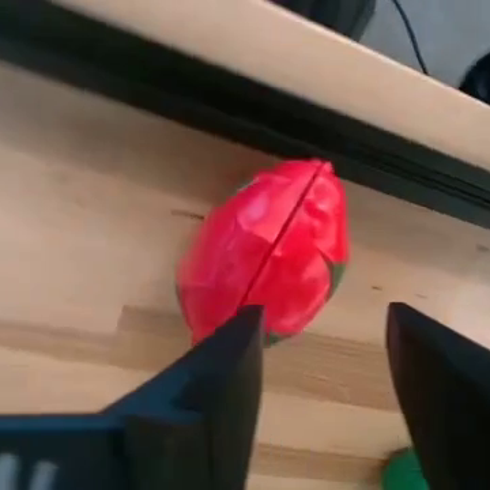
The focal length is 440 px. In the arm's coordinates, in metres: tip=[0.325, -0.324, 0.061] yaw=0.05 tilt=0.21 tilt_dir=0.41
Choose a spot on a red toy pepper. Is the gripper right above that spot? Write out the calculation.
Red toy pepper: pixel (267, 256)
Spot straight below the gripper: (322, 307)
Gap right in the picture ≈ -0.014 m
Gap up in the picture ≈ 0.016 m
Picture right, in the arm's axes = (cos(yaw), sin(yaw)) = (cos(0.05), sin(0.05)) = (0.999, 0.050)
Picture up, in the arm's axes = (-sin(yaw), cos(yaw)) = (-0.050, 0.999)
Move = gap right × picture right + gap up × picture up = -0.014 × (0.999, 0.050) + 0.016 × (-0.050, 0.999) = (-0.015, 0.015) m
Goal = tip + move = (0.325, -0.324) + (-0.015, 0.015) = (0.310, -0.309) m
Length of the move = √((-0.015)² + 0.015²) = 0.021 m
Lined up (within 0.02 m)? 0.021 ≥ 0.02, so no
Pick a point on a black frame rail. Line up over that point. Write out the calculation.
Black frame rail: pixel (230, 97)
Spot straight below the gripper: (322, 307)
Gap right in the picture ≈ -0.021 m
Gap up in the picture ≈ 0.053 m
Picture right, in the arm's axes = (cos(yaw), sin(yaw)) = (cos(0.05), sin(0.05)) = (0.999, 0.050)
Picture up, in the arm's axes = (-sin(yaw), cos(yaw)) = (-0.050, 0.999)
Move = gap right × picture right + gap up × picture up = -0.021 × (0.999, 0.050) + 0.053 × (-0.050, 0.999) = (-0.024, 0.052) m
Goal = tip + move = (0.325, -0.324) + (-0.024, 0.052) = (0.301, -0.272) m
Length of the move = √((-0.024)² + 0.052²) = 0.057 m
Lined up to begin with (within 0.02 m)? 0.057 ≥ 0.02, so no
